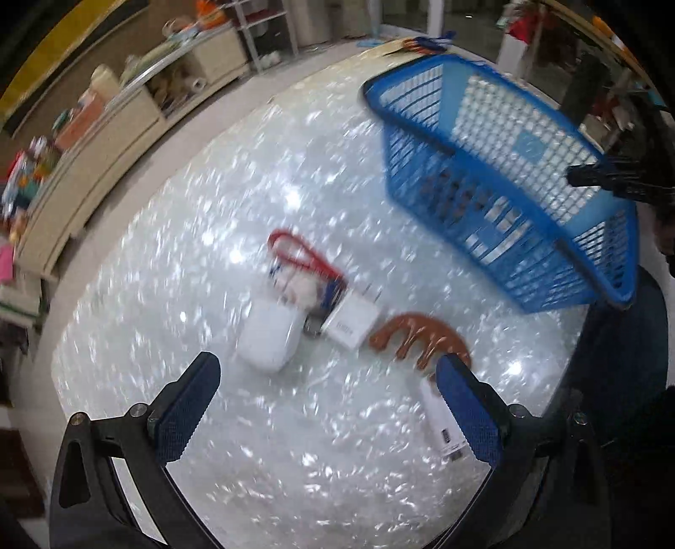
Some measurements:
Can you tell how far the rounded white case at pixel (269,338) is from the camera? I need it in millimetres. A rough figure will do.

217 mm

Is pixel (427,149) more distant from the camera than 300 mm? Yes or no?

no

Need depth of the flat white box at pixel (352,323) from the camera. I need it in millimetres. A rough figure will do.

223 mm

Along the viewing direction, how far away is the brown toothed comb at pixel (422,338)? I need it in millimetres. A rough figure will do.

222 mm

